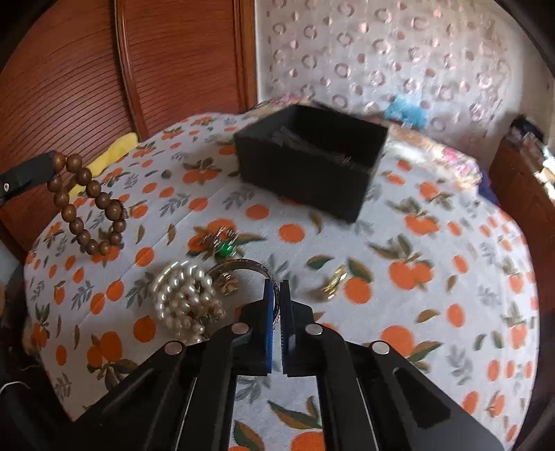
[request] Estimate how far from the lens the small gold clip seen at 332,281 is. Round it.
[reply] Approx. 6 inches
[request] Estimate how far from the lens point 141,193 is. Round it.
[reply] Approx. 9 inches
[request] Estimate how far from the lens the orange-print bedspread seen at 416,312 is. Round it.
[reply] Approx. 5 inches
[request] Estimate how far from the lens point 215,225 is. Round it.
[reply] Approx. 7 inches
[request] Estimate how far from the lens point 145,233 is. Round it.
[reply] Approx. 7 inches
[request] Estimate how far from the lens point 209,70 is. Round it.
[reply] Approx. 32 inches
